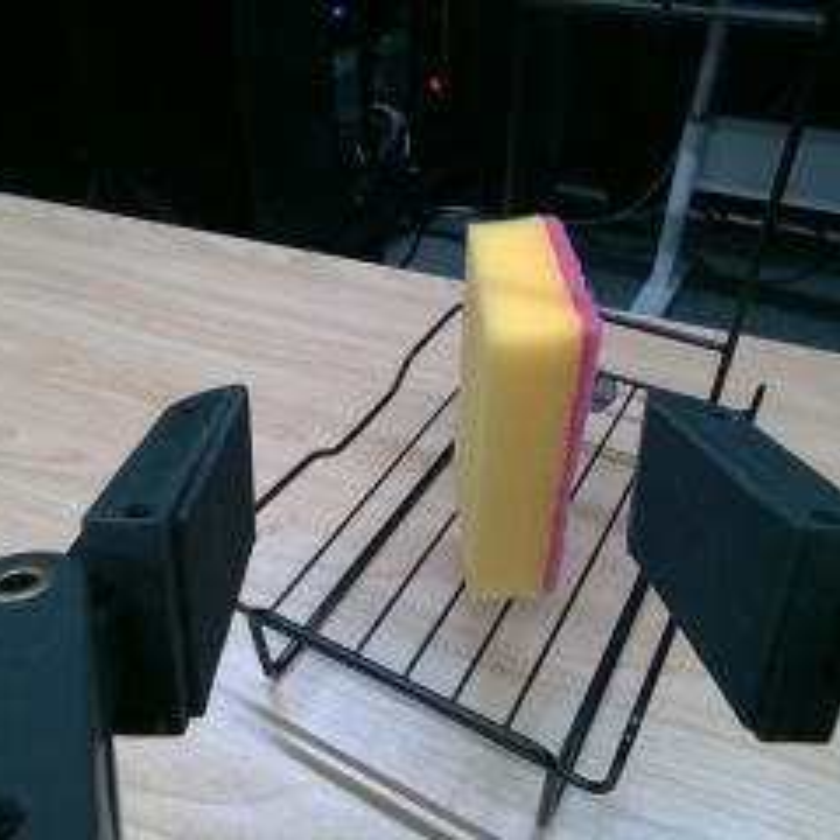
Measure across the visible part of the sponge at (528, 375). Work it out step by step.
True span ~ 12.4 cm
Edge pixels: (516, 595), (538, 218)
Span in pixels = sqrt((538 - 516)**2 + (595 - 218)**2) = 378 px
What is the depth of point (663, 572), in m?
0.10
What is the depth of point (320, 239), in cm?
172.6
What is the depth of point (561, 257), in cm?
22.3
